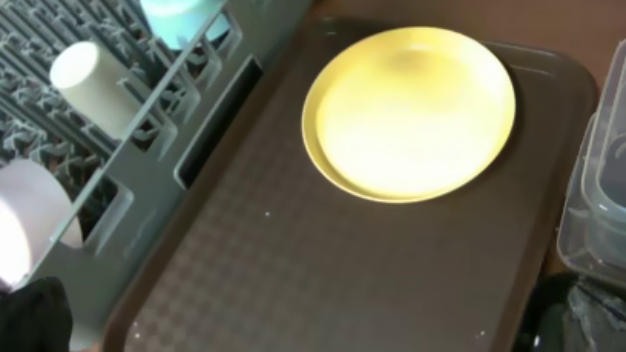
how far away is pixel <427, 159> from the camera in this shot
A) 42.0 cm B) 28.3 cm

A) 42.0 cm

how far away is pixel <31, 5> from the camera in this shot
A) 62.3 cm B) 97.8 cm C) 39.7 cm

A) 62.3 cm

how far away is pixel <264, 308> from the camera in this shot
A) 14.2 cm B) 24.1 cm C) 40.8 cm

C) 40.8 cm

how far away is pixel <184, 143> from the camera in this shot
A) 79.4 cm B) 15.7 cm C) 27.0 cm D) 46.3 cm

D) 46.3 cm

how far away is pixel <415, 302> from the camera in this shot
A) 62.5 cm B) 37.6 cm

B) 37.6 cm

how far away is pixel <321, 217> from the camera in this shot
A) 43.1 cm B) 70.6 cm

A) 43.1 cm

